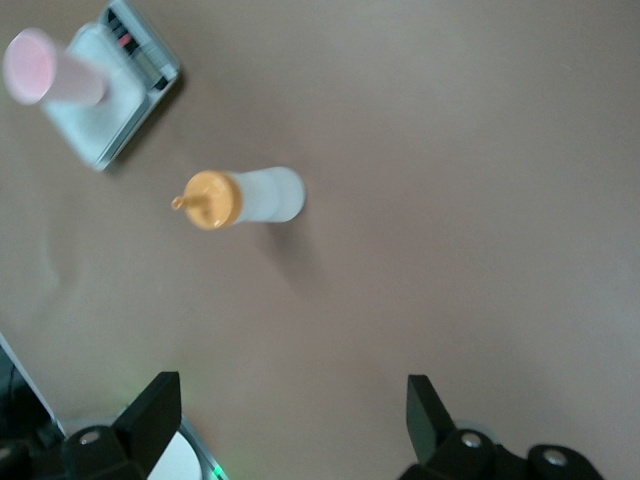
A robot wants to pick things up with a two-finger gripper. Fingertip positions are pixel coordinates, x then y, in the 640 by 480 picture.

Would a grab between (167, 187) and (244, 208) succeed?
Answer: Yes

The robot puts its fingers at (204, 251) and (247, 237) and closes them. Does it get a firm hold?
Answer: No

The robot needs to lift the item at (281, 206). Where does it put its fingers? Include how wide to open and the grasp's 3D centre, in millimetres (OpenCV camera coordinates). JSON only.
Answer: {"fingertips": [[164, 192], [240, 229]], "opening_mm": 87, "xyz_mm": [-110, -28, 351]}

